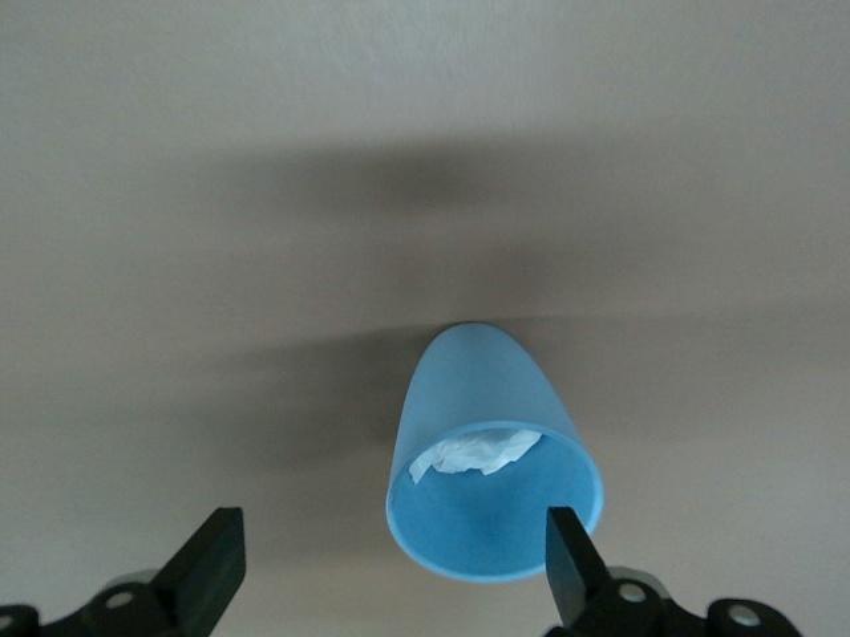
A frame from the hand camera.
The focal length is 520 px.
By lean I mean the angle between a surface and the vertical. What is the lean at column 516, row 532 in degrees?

3°

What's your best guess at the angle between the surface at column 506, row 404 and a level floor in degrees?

84°

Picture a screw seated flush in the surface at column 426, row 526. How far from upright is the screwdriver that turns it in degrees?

89°

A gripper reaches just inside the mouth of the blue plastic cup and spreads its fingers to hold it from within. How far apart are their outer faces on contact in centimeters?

7.5 centimeters

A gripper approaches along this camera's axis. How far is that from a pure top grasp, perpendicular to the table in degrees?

24°

